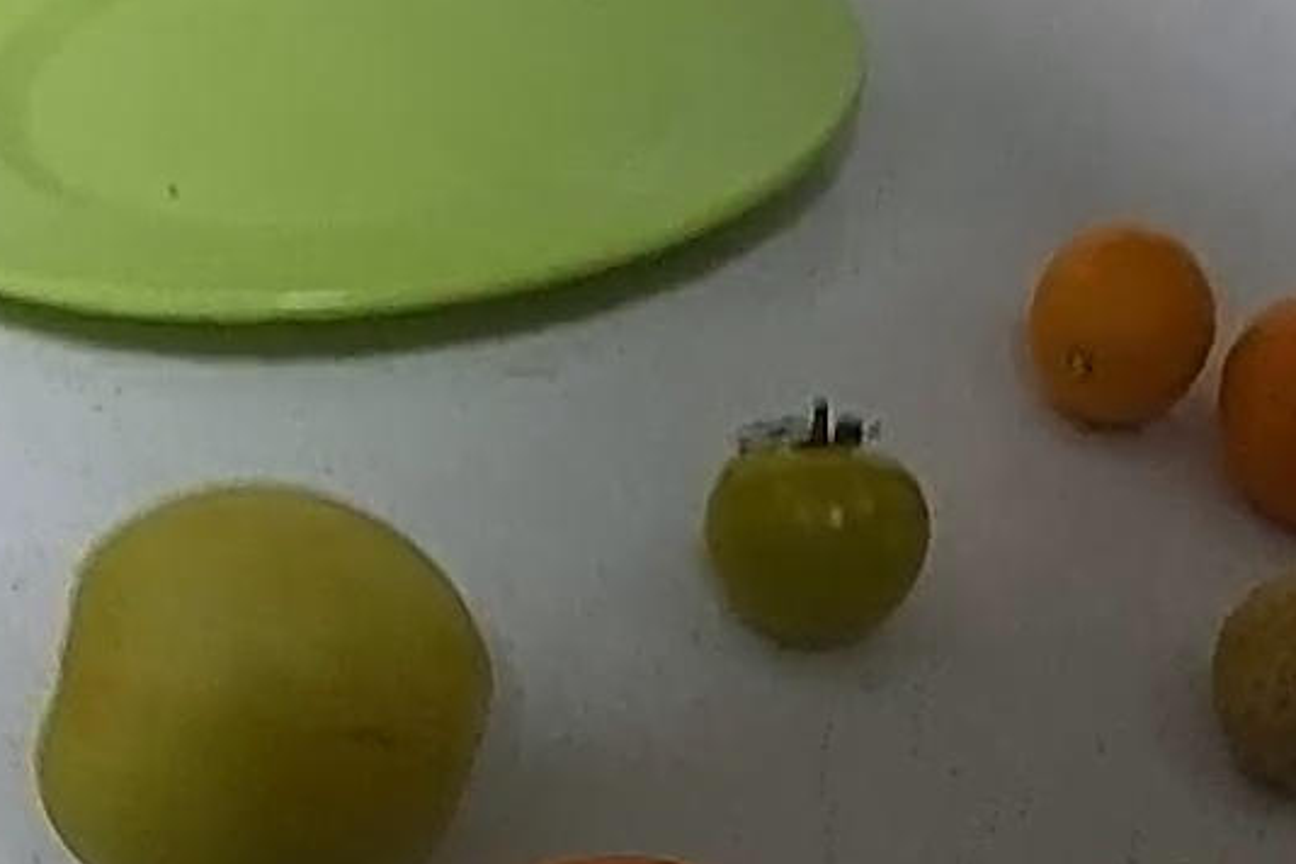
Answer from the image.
If the big yellow-green fruit near 265,700 were pushed straight toward the green tomato-like fruit near 819,542, which way would it move from the camera's view, right or left?
(A) left (B) right
(B)
If a card slides sideways across the lens and the big yellow-green fruit near 265,700 is still visible after the green tomato-like fruit near 819,542 is hidden, which side did the card come from, left or right?
(A) right (B) left
(A)
